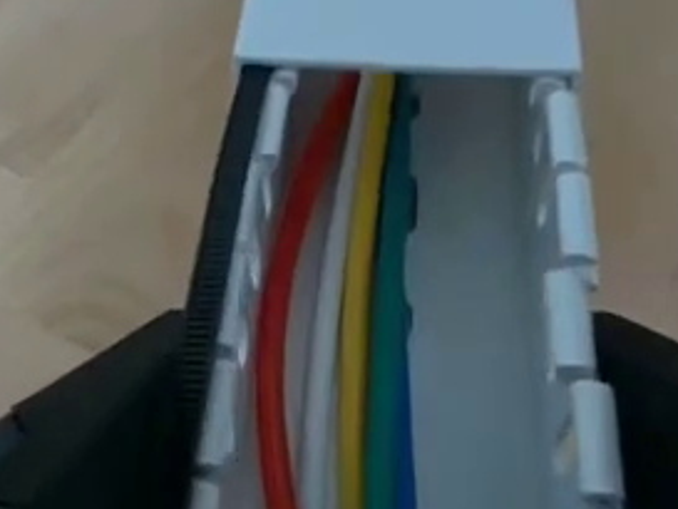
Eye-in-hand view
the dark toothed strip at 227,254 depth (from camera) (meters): 0.099
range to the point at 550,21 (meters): 0.114
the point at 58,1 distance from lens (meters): 0.195
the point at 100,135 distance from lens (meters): 0.172
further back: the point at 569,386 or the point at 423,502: point at 423,502
